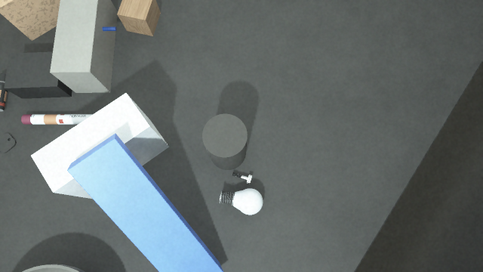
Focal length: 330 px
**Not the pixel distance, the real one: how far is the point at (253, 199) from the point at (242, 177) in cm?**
4.0 centimeters

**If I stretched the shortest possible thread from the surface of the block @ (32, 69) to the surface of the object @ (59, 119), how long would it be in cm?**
2.6 centimeters

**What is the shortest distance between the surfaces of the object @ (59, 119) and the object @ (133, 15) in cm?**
13.0 centimeters

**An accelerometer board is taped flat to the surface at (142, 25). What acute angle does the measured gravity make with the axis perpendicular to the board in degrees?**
90 degrees

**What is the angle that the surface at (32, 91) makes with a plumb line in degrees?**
0 degrees

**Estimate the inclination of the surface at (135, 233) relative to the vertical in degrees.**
58 degrees

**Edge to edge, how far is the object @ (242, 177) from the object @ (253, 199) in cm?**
0.8 centimeters

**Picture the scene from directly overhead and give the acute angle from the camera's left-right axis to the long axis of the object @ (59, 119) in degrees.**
0 degrees

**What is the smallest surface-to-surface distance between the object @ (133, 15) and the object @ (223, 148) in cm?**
17.9 centimeters

